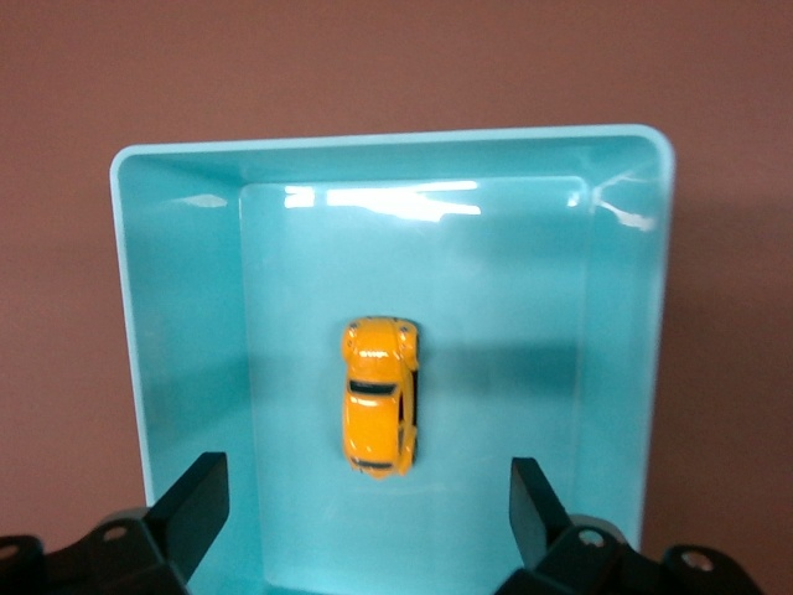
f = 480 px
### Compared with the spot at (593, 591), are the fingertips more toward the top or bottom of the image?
Top.

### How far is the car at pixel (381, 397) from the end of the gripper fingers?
11.7 cm.

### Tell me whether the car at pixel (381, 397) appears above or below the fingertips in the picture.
Above.

